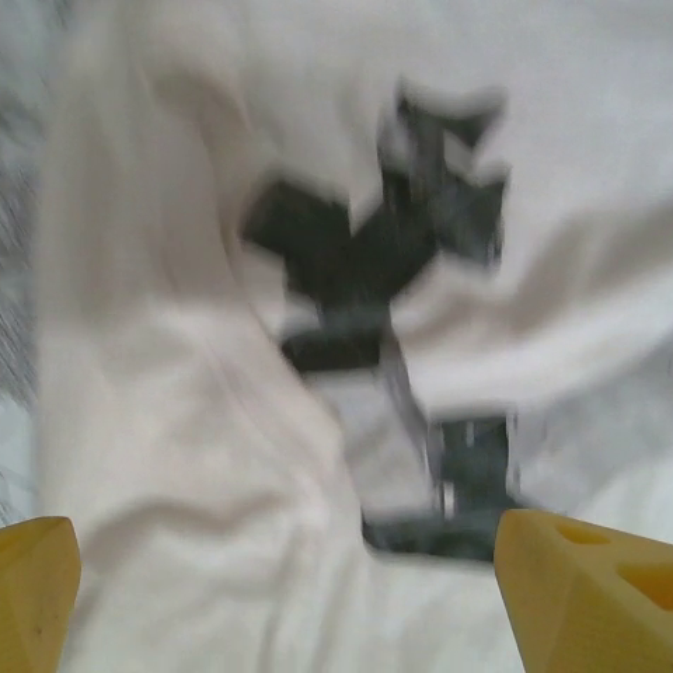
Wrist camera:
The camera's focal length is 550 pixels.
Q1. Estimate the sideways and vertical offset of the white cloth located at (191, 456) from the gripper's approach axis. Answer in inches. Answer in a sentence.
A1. To line the gripper up with the white cloth located at (191, 456) in its own frame, it should move 1.4 inches left and 2.5 inches down.

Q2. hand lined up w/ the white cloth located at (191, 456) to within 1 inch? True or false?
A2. false

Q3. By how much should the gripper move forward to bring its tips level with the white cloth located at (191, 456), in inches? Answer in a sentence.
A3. The fingertips would come level with the white cloth located at (191, 456) after a forward move of 4.1 inches.

